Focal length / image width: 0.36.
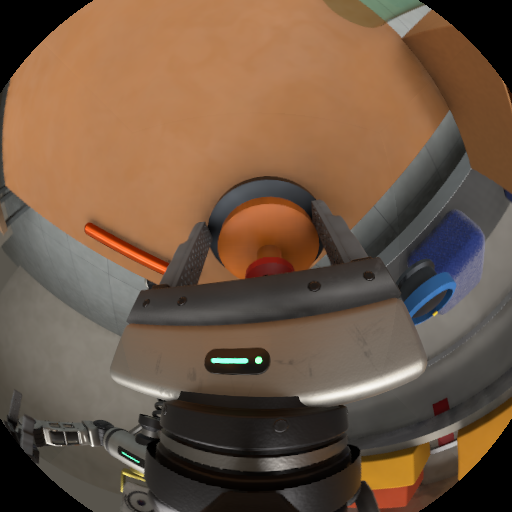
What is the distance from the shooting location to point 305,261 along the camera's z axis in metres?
0.154

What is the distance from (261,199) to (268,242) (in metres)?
0.034

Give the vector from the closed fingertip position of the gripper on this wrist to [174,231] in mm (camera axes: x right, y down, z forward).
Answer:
(-85, 5, 23)

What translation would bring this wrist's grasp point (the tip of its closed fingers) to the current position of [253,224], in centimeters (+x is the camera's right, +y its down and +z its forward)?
(-0.4, 0.7, -1.8)

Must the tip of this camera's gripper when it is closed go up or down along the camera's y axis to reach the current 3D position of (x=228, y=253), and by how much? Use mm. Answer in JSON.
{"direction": "down", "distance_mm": 28}

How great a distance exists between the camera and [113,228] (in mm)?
168

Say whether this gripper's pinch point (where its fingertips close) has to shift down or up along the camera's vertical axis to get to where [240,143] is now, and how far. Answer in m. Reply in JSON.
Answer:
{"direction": "up", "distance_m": 0.056}

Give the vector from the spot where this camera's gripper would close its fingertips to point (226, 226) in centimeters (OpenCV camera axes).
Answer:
(-2.5, 0.7, -1.3)

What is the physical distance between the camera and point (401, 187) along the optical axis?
0.871 metres

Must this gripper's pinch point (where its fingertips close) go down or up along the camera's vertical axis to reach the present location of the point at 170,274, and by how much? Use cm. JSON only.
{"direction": "down", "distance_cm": 4.1}

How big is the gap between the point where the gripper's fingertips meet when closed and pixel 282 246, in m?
0.030

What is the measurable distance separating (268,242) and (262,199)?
1.32 inches

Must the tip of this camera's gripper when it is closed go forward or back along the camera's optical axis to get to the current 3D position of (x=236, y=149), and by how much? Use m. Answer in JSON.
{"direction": "back", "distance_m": 0.026}

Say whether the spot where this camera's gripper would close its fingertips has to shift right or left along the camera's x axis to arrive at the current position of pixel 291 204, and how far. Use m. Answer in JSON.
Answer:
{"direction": "right", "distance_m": 0.024}

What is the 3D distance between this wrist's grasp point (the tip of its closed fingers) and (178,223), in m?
0.080

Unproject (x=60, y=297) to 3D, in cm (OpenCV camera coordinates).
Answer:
(-378.4, 80.3, 200.0)

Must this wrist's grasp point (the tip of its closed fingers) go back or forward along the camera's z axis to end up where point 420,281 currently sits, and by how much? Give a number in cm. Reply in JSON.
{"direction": "forward", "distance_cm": 3.2}

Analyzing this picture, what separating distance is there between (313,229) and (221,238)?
73 millimetres

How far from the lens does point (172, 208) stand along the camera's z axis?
6.15 inches

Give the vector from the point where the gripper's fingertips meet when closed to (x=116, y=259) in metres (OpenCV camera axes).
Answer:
(-0.193, 0.035, 0.050)
